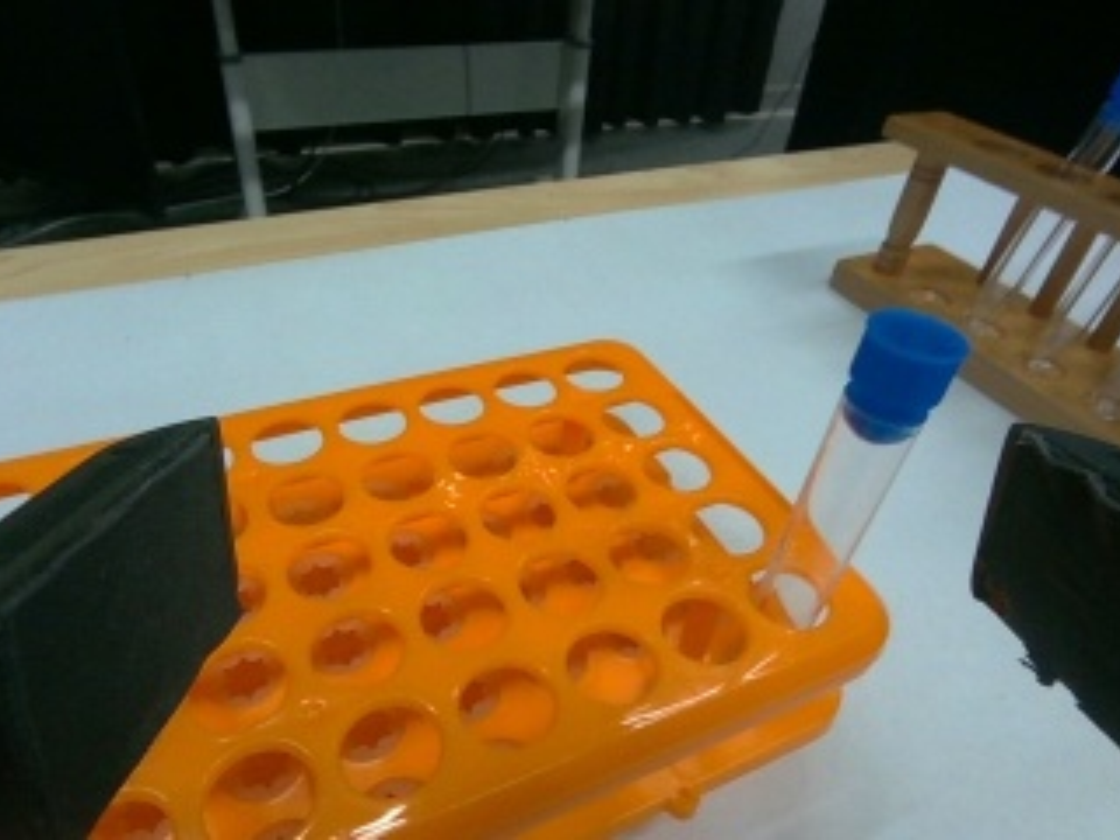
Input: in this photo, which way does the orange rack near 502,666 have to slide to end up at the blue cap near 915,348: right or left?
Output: right
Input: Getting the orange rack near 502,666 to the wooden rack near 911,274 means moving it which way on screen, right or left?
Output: right
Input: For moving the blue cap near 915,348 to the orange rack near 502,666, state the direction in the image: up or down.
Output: down
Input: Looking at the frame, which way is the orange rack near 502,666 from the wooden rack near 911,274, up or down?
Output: down
